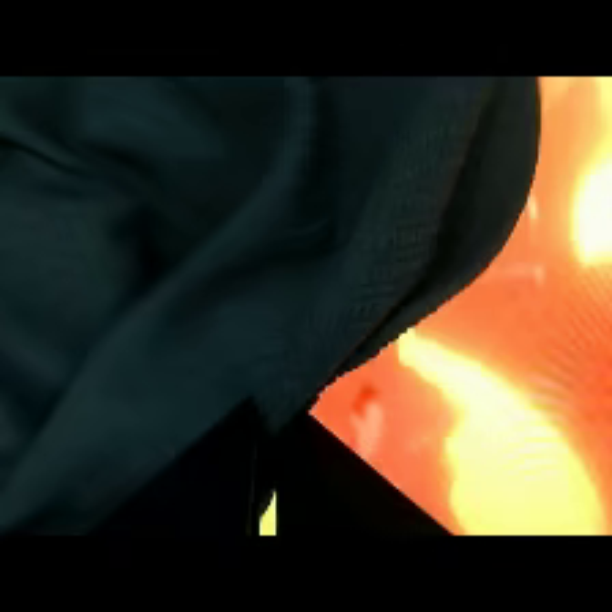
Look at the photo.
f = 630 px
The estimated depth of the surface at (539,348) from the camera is 7.7 inches.
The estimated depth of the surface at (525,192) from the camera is 7.4 inches.
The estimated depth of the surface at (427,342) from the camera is 8.3 inches.
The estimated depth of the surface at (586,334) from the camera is 7.4 inches.
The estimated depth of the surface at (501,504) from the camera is 8.3 inches.
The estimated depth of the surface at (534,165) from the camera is 7.3 inches.
